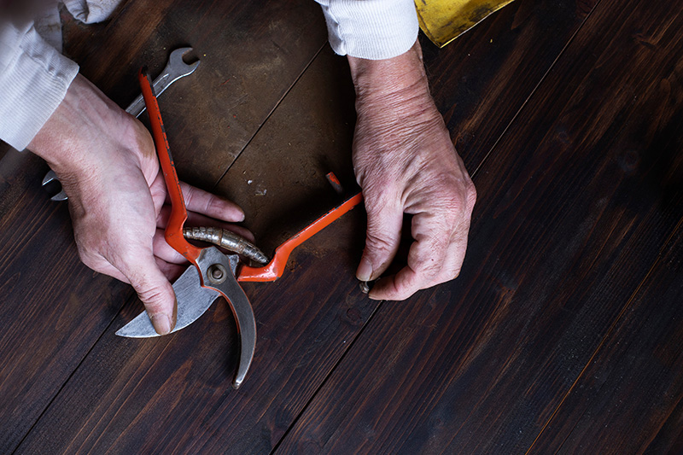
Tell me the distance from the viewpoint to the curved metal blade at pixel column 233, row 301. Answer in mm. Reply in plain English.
Approximately 389 mm.
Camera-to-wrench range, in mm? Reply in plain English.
Estimated at 404 mm.
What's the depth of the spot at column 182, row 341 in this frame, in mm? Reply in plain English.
It's 412 mm away.
